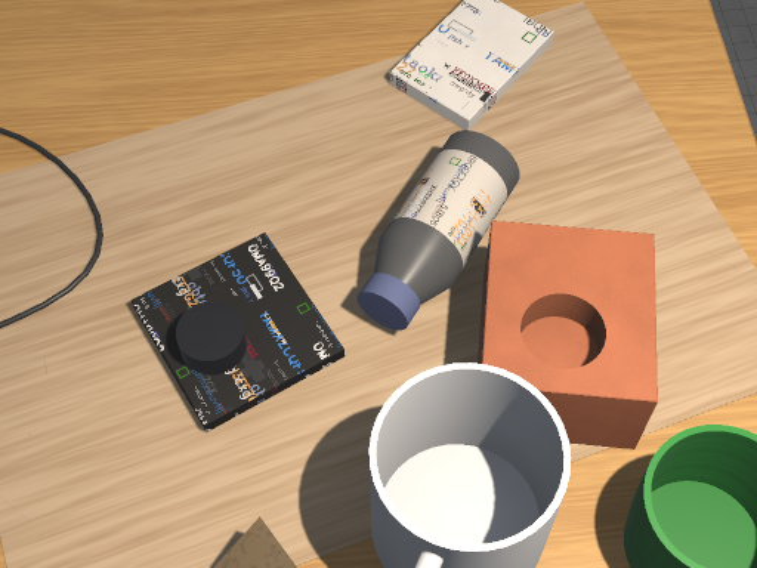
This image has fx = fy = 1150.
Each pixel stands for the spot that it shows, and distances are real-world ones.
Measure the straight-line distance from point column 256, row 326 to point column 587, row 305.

0.170 meters

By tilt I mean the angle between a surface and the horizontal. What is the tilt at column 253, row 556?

37°

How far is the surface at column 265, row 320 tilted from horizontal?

0°

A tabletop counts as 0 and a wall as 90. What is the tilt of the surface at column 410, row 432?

90°

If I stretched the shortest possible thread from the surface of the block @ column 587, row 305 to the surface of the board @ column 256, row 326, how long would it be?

0.069 meters

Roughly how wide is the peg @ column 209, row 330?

0.034 meters

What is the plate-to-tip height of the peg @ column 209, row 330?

0.016 meters

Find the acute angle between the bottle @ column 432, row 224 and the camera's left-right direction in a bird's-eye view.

60°

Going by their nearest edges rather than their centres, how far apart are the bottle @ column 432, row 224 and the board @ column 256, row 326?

0.019 meters

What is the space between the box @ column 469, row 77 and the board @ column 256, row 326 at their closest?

0.130 meters

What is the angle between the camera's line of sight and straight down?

31°

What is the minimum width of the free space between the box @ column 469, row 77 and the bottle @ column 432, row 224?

0.030 meters

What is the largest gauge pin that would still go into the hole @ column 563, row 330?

0.040 meters

